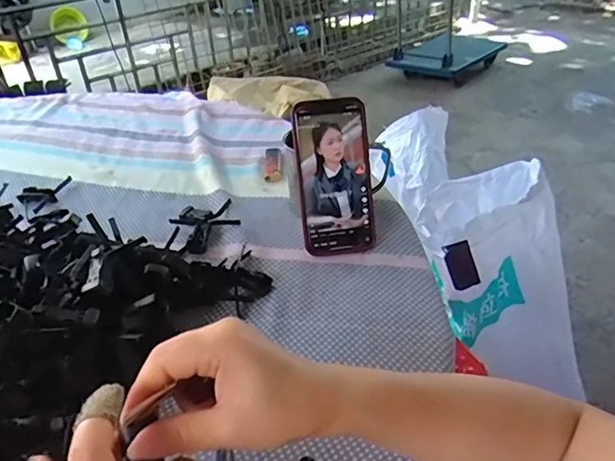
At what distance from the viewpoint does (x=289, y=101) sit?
8.828 ft

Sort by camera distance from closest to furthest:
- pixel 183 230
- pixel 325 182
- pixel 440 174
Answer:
pixel 325 182 < pixel 183 230 < pixel 440 174

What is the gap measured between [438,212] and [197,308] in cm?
78.4

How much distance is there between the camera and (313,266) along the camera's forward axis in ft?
1.724

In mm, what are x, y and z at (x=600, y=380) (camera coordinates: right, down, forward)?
(790, 403, 1353)

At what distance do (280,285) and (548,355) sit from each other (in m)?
0.860

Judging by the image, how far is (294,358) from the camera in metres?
0.284

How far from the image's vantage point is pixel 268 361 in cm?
27.0

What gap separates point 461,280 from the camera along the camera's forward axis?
3.091 ft

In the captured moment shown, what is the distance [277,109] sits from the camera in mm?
2734

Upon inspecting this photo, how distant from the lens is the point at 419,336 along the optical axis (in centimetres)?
44.2

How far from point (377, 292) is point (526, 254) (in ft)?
1.978

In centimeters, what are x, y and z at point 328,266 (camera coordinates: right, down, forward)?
(2.2, 3.7, 52.5)

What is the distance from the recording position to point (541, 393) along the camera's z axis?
0.366m

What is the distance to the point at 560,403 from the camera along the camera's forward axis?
1.193ft

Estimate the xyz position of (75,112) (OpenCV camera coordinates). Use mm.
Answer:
(-428, -217, 926)

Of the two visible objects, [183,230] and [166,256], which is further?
[183,230]

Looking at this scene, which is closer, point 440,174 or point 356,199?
point 356,199

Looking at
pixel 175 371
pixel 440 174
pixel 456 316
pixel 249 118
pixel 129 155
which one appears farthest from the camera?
pixel 440 174

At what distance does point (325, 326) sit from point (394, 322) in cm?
6.2

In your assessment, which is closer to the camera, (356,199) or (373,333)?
(373,333)

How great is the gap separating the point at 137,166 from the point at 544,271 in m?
0.783

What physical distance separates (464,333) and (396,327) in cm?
61.0
